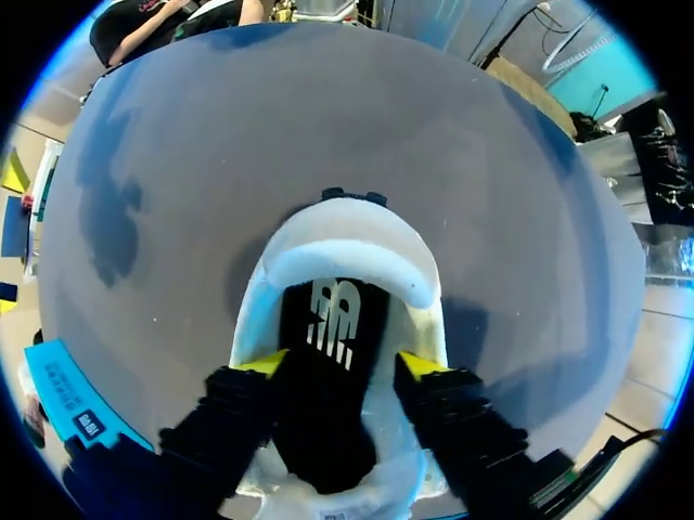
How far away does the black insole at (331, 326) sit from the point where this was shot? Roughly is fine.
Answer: 12 cm.
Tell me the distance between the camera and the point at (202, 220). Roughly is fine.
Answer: 17 cm.
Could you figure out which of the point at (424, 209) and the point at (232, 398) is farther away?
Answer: The point at (424, 209).
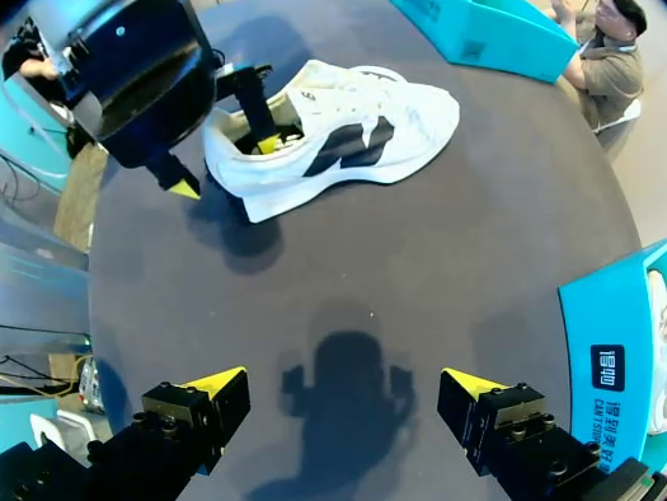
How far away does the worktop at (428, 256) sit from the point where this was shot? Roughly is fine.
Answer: 27 cm.
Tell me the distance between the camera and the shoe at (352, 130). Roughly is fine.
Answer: 23 cm.
